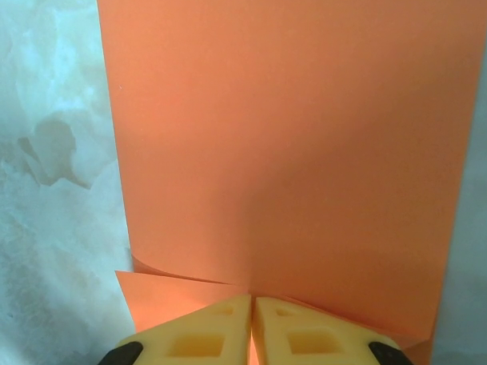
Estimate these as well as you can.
In the tool frame, the orange paper at (292, 128) is offset from the fingertips by 0.008 m right, 0.054 m up and 0.002 m forward.
